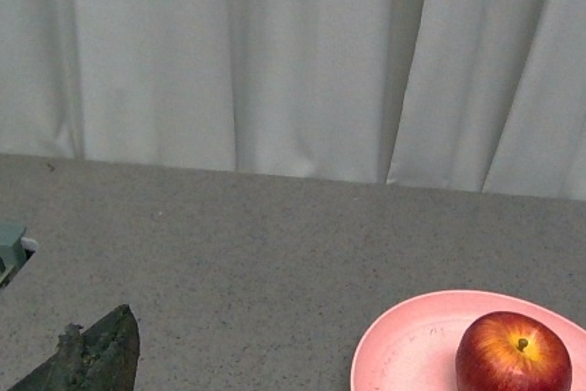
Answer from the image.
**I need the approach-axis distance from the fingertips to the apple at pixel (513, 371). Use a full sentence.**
Projected onto the approach axis, the distance from the fingertips to the apple at pixel (513, 371) comes to 19.2 centimetres.

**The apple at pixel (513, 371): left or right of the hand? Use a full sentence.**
For alignment with the apple at pixel (513, 371), the direction of travel is right.

